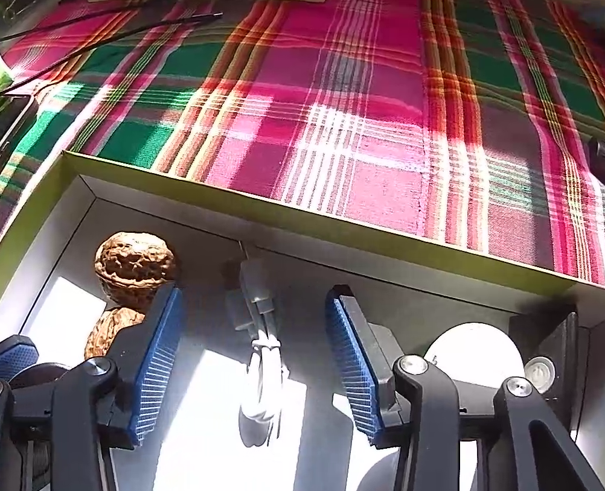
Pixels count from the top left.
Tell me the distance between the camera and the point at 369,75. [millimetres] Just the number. 192
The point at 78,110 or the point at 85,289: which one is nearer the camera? point at 85,289
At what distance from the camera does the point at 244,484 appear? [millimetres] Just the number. 107
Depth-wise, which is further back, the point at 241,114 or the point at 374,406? point at 241,114
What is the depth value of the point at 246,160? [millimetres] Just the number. 167
